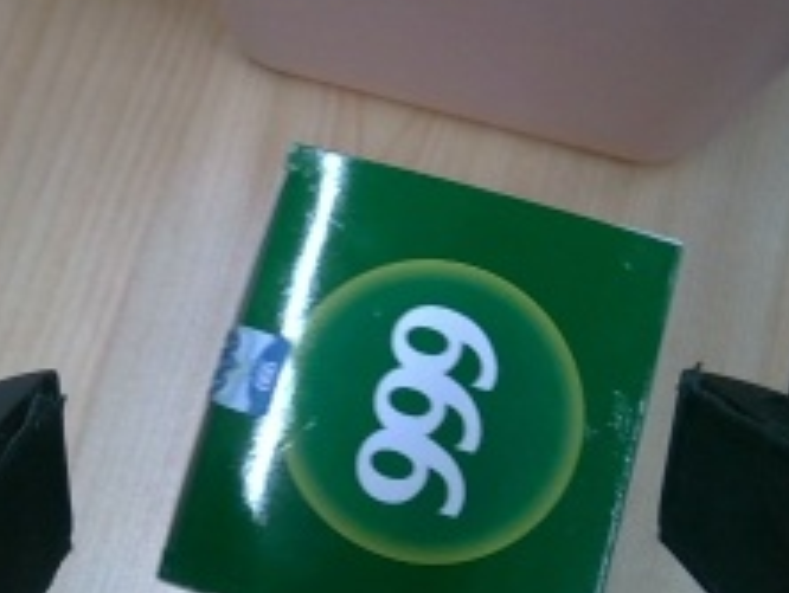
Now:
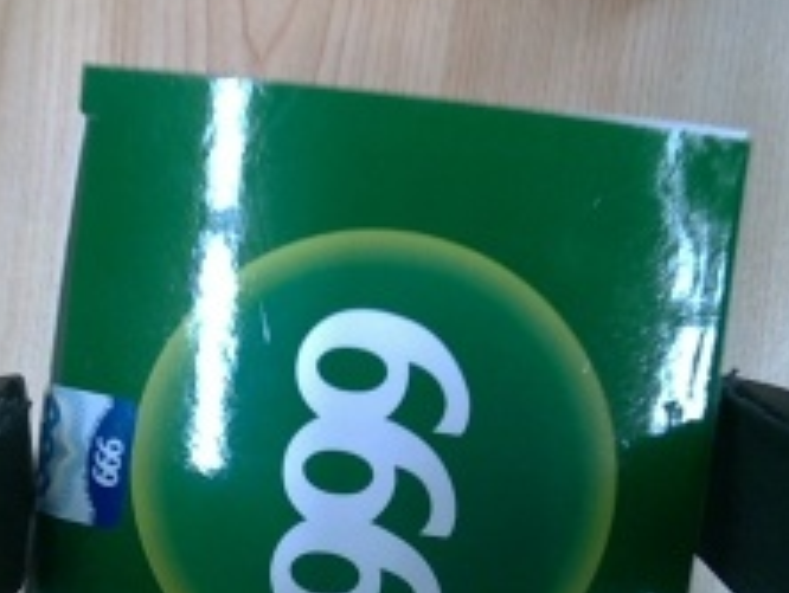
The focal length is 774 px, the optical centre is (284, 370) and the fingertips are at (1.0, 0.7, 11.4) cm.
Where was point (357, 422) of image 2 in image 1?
[426, 373]
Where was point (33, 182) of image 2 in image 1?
[184, 232]
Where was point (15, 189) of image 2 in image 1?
[171, 235]
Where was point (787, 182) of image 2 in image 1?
[738, 316]
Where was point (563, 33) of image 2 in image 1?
[584, 191]
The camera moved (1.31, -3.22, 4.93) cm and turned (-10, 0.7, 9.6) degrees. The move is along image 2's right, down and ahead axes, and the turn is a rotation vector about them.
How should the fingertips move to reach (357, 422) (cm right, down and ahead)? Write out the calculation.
Match in image 1: (426, 373)
Lens distortion: small
With the camera's turn undone = (426, 373) rotated by (10, -0.7, -9.6) degrees = (406, 214)
Disparity in y = 214 - 422 = -208 px
Pixels from centre = 214 - 370 = -156 px
Depth = (focal length * move down - pixels from centre * move ahead) / disparity = (774 * (-3.22) - (-156) * 4.93) / (-208) = (-2492.28 - (-769.08)) / (-208) = -1723.2 / (-208) = 8.3 cm
Right of the camera = (x - centre x) * depth / focal length = (357 - 284) * 8.3 / 774 = 0.8 cm
Down from the camera = (y - centre y) * depth / focal length = (422 - 370) * 8.3 / 774 = 0.6 cm
From the fingertips = (right, down, depth) - fingertips = (0.8, 0.6, 8.3) - (1.0, 0.7, 11.4) = (-0.2, -0.1, -3.1) cm
Would the fingertips close on that exact spot? maybe
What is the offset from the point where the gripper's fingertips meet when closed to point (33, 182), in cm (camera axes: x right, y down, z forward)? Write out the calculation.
Match in image 1: (184, 232)
Lens distortion: small
With the camera's turn undone = (184, 232) rotated by (10, -0.7, -9.6) degrees = (135, 108)
Disparity in x = 135 - 33 = 102 px
Pixels from centre = 135 - 284 = -149 px
Depth = (focal length * move right - pixels from centre * move ahead) / disparity = (774 * 1.31 - (-149) * 4.93) / 102 = (1013.94 - (-734.57)) / 102 = 1748.51 / 102 = 17.1 cm
Right of the camera = (x - centre x) * depth / focal length = (33 - 284) * 17.1 / 774 = -5.5 cm
Down from the camera = (y - centre y) * depth / focal length = (182 - 370) * 17.1 / 774 = -4.2 cm
From the fingertips = (right, down, depth) - fingertips = (-5.5, -4.2, 17.1) - (1.0, 0.7, 11.4) = (-6.5, -4.9, 5.7) cm
Would the fingertips close on that exact spot? no
